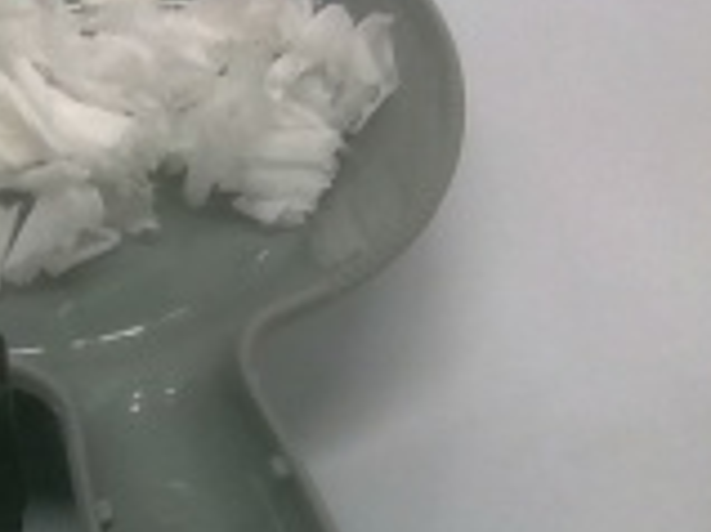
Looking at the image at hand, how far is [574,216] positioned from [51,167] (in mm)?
116

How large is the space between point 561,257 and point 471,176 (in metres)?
0.028

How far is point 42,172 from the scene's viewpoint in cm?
16.8

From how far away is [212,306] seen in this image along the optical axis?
0.176m

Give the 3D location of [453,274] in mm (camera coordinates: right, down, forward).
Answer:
(20, 2, 202)

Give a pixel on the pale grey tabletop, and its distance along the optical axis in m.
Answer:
(686, 194), 0.240 m

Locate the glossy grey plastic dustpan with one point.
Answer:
[234,529]

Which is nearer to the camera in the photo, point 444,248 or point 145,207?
point 145,207

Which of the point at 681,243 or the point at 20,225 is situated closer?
the point at 20,225

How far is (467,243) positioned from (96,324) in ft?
0.269

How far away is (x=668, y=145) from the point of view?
0.824ft

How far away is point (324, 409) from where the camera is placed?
0.560 ft

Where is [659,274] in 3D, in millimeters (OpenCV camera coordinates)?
(66, 2, 218)

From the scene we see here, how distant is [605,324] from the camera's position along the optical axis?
20.3 centimetres

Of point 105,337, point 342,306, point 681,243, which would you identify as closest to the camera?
point 105,337

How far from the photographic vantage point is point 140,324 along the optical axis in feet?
0.553

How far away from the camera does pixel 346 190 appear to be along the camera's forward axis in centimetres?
19.2

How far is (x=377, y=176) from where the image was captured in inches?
7.53

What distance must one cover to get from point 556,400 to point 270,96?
0.080 metres
